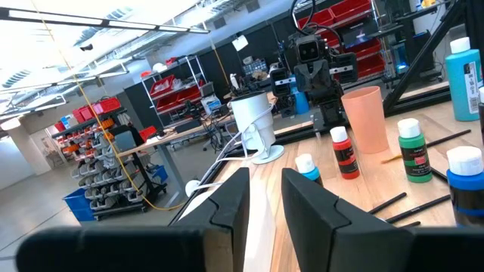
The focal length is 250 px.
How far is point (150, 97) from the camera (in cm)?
513.2
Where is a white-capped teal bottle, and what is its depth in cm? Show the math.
Location: (463, 61)
Edges: (459, 39), (472, 120)
Size in the image = √((472 - 459)² + (120 - 39)²) = 82 px
Real size ≈ 16.2 cm
Depth = focal length × real size / size in the image = 250 × 16.2 / 82 = 49.4 cm
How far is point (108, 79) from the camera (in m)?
5.280
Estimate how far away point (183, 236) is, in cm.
3.5
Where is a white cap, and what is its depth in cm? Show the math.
Location: (464, 156)
Edges: (463, 147), (467, 175)
Size in the image = √((467 - 463)² + (175 - 147)²) = 28 px
Real size ≈ 3.0 cm
Depth = focal length × real size / size in the image = 250 × 3.0 / 28 = 26.8 cm
